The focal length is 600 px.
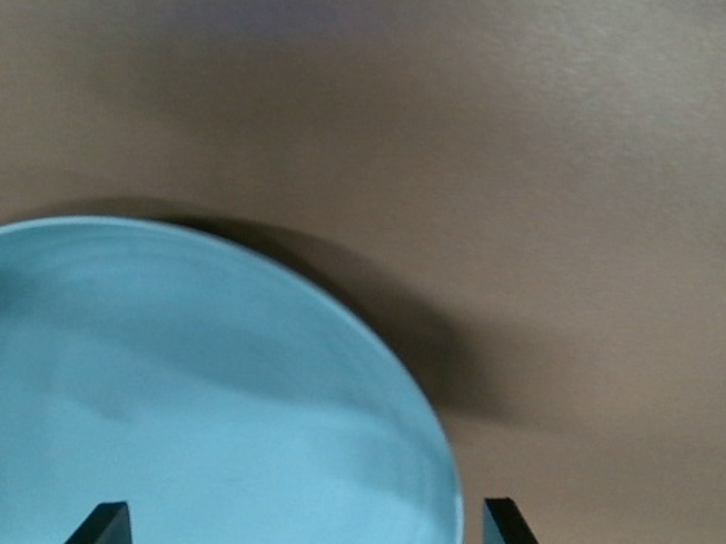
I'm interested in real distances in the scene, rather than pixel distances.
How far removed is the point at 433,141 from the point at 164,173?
78mm

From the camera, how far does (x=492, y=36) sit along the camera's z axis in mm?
152

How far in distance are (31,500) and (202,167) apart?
0.147m

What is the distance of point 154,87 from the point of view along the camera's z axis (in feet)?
0.538

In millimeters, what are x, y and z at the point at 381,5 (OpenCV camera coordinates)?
(5, -67, 152)

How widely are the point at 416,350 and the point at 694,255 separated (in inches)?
3.28

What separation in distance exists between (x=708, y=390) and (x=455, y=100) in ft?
0.386

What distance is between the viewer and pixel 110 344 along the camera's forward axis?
0.191 m

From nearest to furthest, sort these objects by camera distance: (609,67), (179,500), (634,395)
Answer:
1. (609,67)
2. (634,395)
3. (179,500)

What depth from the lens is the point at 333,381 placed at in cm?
18.6

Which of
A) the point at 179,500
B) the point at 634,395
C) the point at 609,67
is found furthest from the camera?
the point at 179,500

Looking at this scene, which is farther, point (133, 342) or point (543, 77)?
point (133, 342)

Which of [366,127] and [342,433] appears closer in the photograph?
[366,127]

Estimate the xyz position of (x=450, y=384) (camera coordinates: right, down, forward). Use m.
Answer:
(0.028, 0.036, 0.190)

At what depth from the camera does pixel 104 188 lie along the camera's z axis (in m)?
0.176

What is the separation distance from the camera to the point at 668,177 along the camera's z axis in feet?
0.528

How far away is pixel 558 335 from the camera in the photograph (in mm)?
180

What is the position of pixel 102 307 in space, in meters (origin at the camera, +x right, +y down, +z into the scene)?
(-0.082, 0.011, 0.186)

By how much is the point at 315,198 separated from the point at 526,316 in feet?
0.236

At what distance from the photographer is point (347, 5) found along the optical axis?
153 mm

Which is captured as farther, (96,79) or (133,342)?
(133,342)

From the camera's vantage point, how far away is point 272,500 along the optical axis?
207 mm

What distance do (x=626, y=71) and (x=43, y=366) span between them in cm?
19.7
